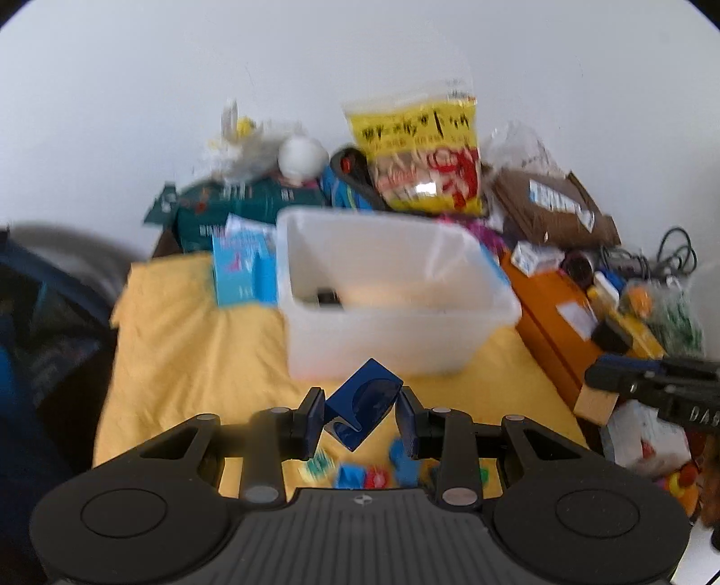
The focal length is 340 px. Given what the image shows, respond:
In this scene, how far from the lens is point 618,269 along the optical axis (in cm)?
51.2

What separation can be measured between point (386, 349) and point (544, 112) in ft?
2.563

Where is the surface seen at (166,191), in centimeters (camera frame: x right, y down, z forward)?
(-40.5, -26.9, 58.1)

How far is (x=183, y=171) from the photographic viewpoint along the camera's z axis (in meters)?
0.608

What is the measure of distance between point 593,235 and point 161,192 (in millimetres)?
885

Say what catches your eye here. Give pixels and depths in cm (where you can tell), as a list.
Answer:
- yellow cloth (180, 351): 36.1 cm
- light blue carton (245, 270)
- dark blue block (363, 402): 14.2 cm
- orange box (554, 324): 48.0 cm
- white plastic bin (387, 293): 52.3 cm
- teal package (234, 212): 51.7 cm

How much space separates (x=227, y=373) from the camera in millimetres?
371

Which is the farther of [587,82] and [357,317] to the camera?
[587,82]

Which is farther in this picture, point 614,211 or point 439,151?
point 614,211

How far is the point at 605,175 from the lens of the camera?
67.4 cm

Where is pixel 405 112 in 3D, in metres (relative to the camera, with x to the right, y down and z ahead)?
(0.093, -0.428, 0.594)

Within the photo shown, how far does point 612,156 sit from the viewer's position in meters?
0.641

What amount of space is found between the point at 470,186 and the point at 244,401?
0.533 m

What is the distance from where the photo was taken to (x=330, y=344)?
34.2 centimetres

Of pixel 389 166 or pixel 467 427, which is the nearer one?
pixel 467 427

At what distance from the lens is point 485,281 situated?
1.374ft

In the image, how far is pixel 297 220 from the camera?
0.401m

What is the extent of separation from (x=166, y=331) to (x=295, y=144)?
39.6 cm
